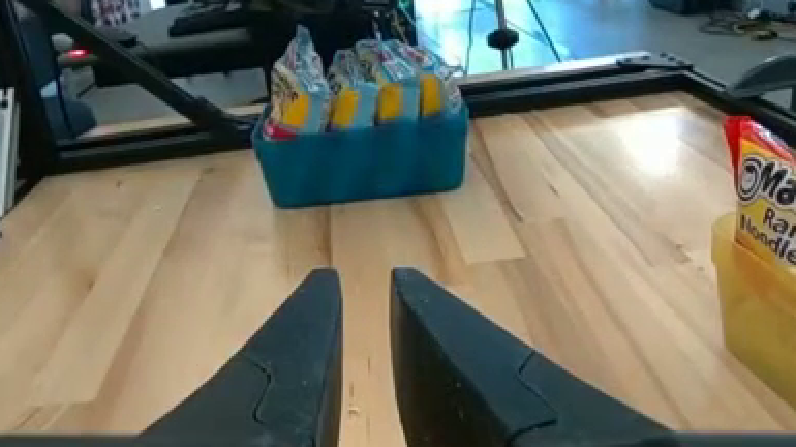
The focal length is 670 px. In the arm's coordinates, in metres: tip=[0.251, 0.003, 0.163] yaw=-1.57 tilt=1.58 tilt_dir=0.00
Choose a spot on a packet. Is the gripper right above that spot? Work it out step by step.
Packet: at (300, 92)
Where the gripper would land: below the image
Gap right in the image ~ -0.026 m
Gap up in the image ~ 0.439 m
Image right, in the arm's axes = (cos(yaw), sin(yaw)) = (cos(-1.57), sin(-1.57)) = (0.001, -1.000)
Image up, in the arm's axes = (-sin(yaw), cos(yaw)) = (1.000, 0.001)
Move = gap right * image right + gap up * image up = -0.026 * (0.001, -1.000) + 0.439 * (1.000, 0.001) = (0.439, 0.026) m
Goal = tip + move = (0.251, 0.003) + (0.439, 0.026) = (0.690, 0.029) m
Distance to move = sqrt(0.439**2 + 0.026**2) = 0.440 m
Lined up (within 0.02 m)? 0.440 >= 0.02, so no
